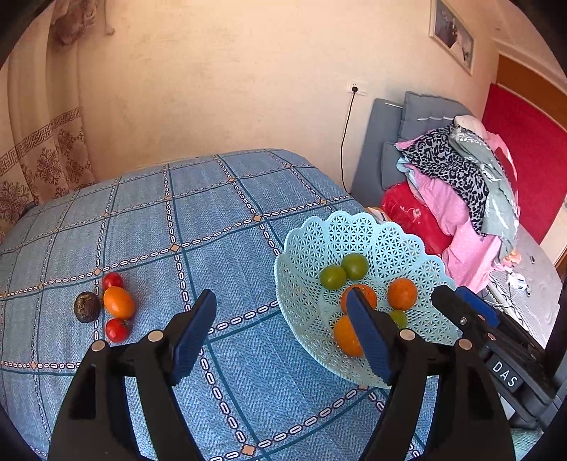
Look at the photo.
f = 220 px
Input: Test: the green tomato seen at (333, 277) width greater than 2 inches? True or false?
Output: False
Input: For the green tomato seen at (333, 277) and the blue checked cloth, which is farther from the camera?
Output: The blue checked cloth
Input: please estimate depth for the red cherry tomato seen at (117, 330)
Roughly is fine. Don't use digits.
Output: Six inches
